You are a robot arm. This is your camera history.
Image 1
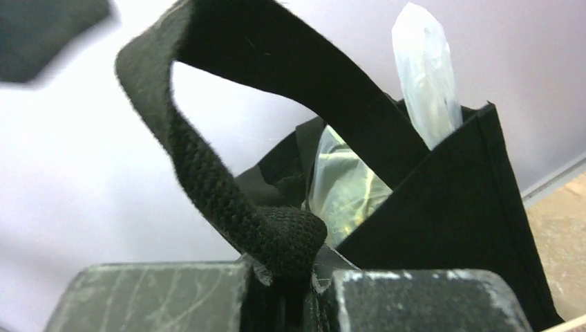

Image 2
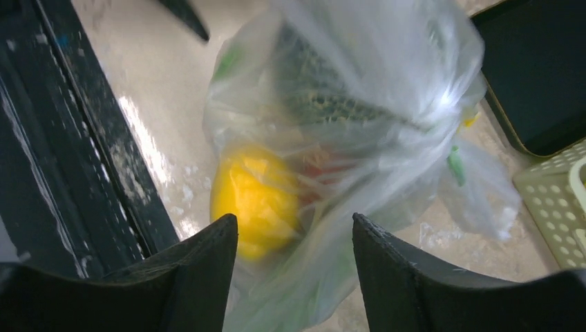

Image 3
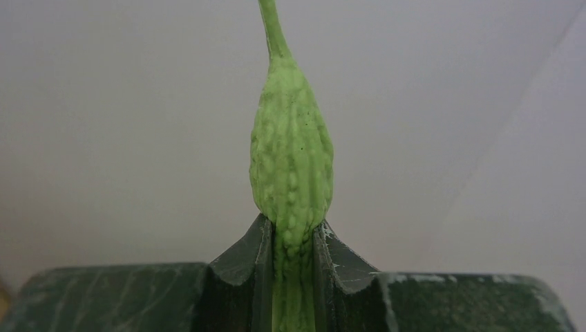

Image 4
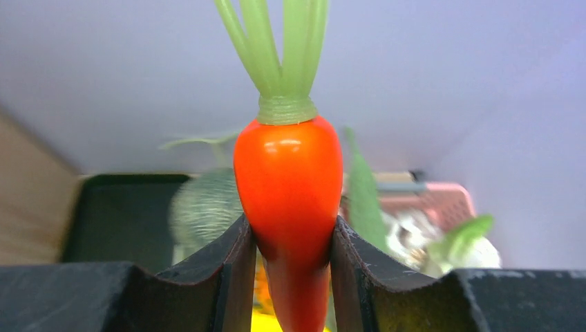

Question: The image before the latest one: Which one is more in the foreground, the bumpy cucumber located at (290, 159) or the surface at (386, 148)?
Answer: The bumpy cucumber located at (290, 159)

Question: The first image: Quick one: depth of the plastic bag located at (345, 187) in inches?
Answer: 11.1 inches

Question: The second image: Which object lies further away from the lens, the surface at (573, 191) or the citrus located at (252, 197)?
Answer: The surface at (573, 191)

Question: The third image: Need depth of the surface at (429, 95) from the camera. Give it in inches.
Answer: 11.8 inches

